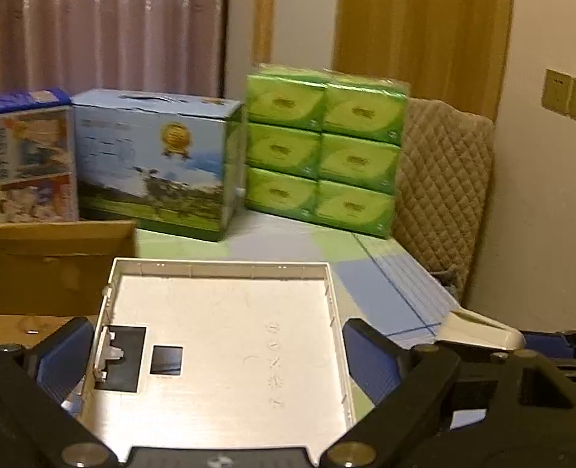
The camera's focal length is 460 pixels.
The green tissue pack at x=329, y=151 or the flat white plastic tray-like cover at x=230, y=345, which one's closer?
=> The flat white plastic tray-like cover
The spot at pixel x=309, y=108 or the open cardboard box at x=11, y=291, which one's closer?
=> The open cardboard box at x=11, y=291
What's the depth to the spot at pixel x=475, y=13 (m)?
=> Approx. 0.910 m
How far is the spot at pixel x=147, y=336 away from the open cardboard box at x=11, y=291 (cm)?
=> Approx. 41.9 cm
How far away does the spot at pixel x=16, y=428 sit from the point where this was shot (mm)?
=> Approx. 62 mm
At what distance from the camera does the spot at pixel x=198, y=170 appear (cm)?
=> Approx. 65.3 cm
